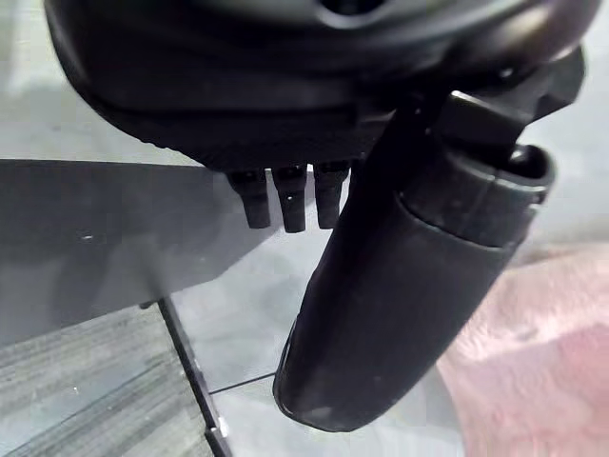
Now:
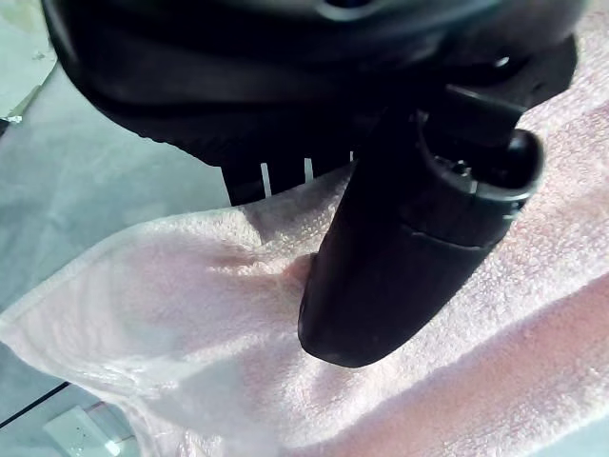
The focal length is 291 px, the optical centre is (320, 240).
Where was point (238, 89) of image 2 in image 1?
on the gripper
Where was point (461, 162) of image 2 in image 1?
on the gripper
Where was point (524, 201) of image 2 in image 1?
on the gripper
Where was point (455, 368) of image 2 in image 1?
out of view
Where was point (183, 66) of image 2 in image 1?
on the gripper
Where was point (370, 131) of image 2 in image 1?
on the gripper
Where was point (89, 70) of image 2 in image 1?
on the gripper
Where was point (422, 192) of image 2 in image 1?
on the gripper
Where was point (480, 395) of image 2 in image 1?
out of view
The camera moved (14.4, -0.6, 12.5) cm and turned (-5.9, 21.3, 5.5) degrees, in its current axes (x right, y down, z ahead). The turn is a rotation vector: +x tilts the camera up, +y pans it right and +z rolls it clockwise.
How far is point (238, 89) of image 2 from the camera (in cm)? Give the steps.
Match in image 1: it moves with the camera, so can't triangulate
Depth by eye ≈ 5.2 cm
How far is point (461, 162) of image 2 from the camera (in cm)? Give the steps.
Match in image 1: it moves with the camera, so can't triangulate
Depth by eye ≈ 5.5 cm
